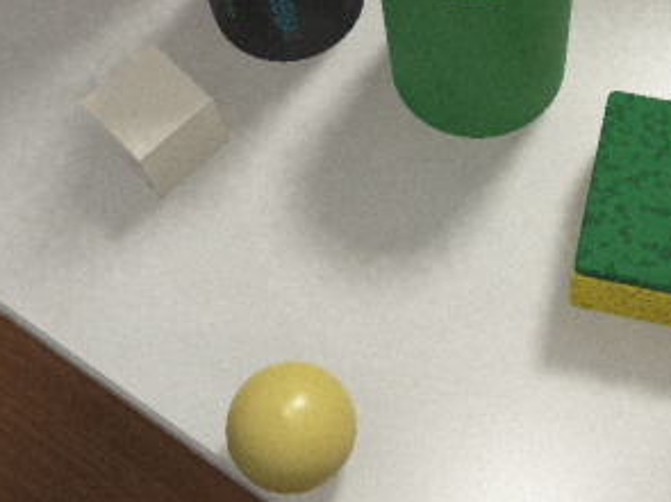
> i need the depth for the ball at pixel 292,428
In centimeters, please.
about 39.5 centimeters
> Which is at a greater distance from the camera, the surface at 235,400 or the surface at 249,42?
the surface at 249,42
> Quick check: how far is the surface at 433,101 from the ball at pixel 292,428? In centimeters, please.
about 13.3 centimeters
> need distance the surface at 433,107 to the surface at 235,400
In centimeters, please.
about 13.1 centimeters
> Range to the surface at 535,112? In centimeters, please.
about 46.5 centimeters
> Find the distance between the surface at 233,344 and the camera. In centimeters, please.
about 45.2 centimeters
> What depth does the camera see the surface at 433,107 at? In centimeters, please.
about 45.8 centimeters
